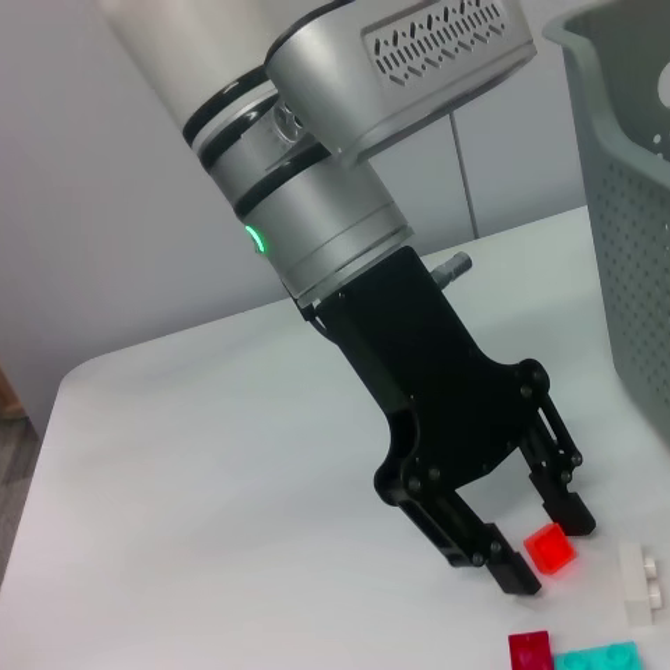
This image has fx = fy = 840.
1. will need to grip the red block located at x=547, y=549, how wide is it
Measure in cm.
Looks like 1.8cm.
2. What depth does the camera see the red block located at x=547, y=549 at, in cm?
Maybe 36.8cm.
